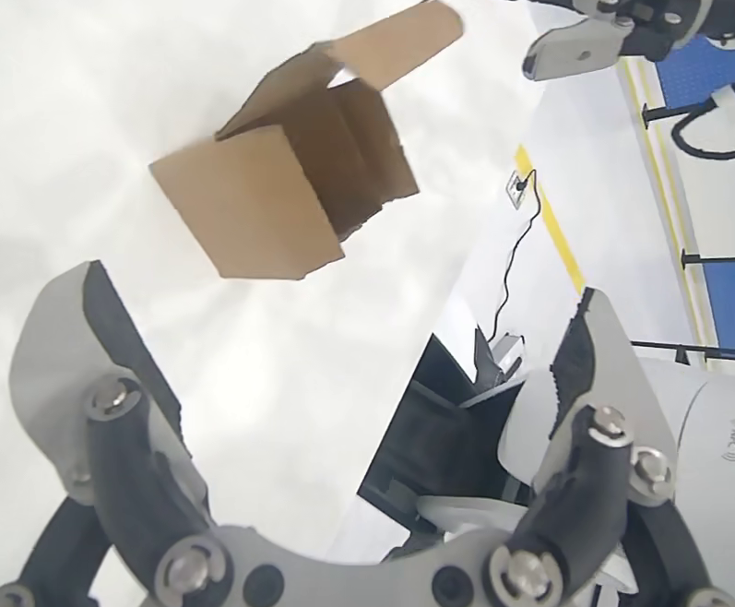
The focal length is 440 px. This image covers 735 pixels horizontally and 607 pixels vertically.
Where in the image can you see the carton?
(302, 168)

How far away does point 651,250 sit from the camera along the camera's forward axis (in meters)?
3.019

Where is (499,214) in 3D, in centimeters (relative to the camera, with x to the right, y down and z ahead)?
(50.1, -33.7, 165.8)

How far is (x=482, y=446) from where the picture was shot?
722 millimetres

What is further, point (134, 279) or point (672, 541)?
point (134, 279)

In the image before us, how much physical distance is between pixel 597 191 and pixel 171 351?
2.571 metres

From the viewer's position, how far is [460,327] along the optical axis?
35.96 inches

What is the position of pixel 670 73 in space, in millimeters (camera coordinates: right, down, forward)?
(1908, -1438, 2607)

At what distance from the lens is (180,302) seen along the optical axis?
0.872 feet

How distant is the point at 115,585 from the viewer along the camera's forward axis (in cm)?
24.7

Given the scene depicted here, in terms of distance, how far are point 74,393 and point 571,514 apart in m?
0.090

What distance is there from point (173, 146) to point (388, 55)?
16.8 cm

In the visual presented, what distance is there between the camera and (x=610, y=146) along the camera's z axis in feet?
8.189

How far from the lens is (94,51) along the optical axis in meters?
0.223

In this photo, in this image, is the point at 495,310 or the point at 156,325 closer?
the point at 156,325

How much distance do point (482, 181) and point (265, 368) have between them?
1.124 feet

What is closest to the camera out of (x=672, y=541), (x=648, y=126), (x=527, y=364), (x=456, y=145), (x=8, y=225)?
(x=672, y=541)

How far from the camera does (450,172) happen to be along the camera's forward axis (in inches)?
18.23
